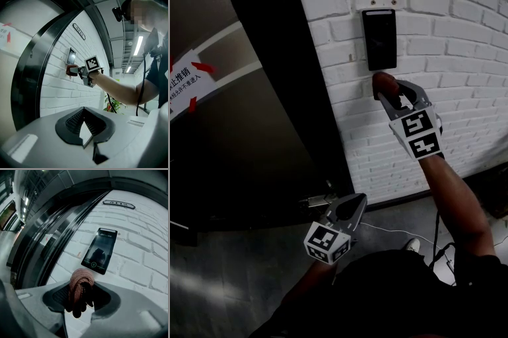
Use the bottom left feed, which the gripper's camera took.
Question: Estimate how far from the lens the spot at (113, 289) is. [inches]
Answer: 2.3 inches

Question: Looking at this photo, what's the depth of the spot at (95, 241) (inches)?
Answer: 6.5 inches

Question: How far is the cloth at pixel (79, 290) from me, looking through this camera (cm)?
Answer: 7.5 centimetres

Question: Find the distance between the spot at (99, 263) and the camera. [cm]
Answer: 13.3 centimetres

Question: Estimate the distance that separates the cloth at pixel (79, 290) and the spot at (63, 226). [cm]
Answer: 27.6 centimetres

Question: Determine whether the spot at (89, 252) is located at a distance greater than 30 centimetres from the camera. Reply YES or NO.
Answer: NO

